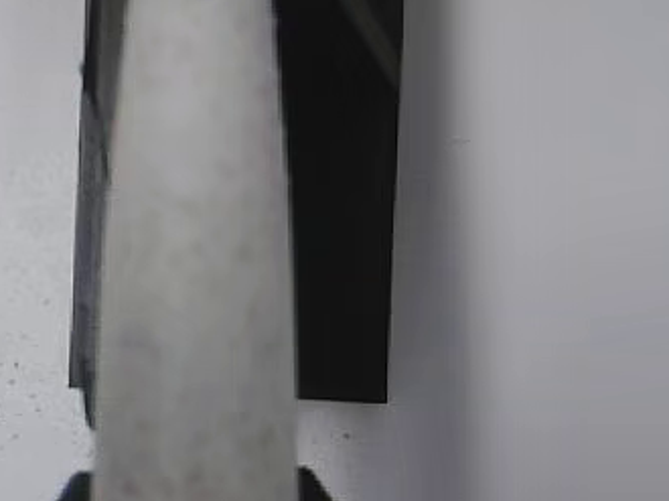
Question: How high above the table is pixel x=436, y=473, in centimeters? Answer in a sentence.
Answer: Its height is 0.0 centimetres.

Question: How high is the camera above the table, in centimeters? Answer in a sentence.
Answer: It's 24.6 centimetres up.

